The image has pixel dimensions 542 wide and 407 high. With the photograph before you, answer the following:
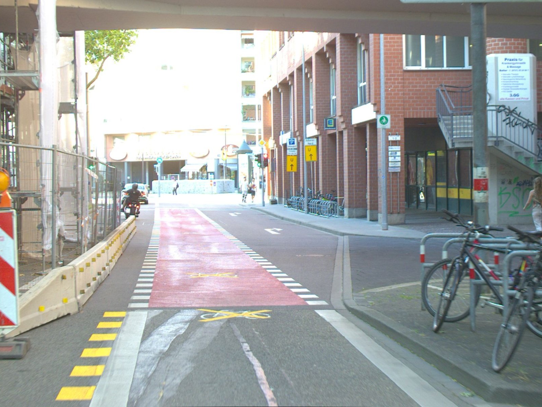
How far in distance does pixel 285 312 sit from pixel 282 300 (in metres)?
1.49

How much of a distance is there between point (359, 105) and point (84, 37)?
21092 mm

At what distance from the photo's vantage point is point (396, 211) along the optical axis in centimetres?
3609

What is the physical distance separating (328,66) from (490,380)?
4629cm

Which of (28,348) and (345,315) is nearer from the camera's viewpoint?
(28,348)

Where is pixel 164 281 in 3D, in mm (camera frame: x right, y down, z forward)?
(-1707, 1244, 18634)

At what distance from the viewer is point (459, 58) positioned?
3989 centimetres

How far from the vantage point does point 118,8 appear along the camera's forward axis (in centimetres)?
2339

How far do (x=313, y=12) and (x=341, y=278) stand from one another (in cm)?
687

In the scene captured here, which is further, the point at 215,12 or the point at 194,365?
the point at 215,12

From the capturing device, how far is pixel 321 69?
58.4 m

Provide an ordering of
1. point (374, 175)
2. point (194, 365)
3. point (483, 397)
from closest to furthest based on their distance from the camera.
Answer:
point (483, 397)
point (194, 365)
point (374, 175)

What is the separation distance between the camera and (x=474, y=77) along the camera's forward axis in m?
39.7

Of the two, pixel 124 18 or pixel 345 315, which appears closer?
pixel 345 315

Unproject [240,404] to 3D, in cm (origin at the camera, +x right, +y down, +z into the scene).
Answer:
(-22, 142, 826)

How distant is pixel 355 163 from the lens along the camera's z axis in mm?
47606

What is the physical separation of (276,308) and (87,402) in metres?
6.47

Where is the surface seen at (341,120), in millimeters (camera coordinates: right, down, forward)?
(3103, -3647, 51202)

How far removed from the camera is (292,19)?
24153mm

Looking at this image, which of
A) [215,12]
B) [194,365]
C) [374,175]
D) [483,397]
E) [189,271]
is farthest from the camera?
[374,175]

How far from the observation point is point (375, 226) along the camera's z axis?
40478 millimetres

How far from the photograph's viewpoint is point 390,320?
12647mm

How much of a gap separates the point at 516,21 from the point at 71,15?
9.32 m
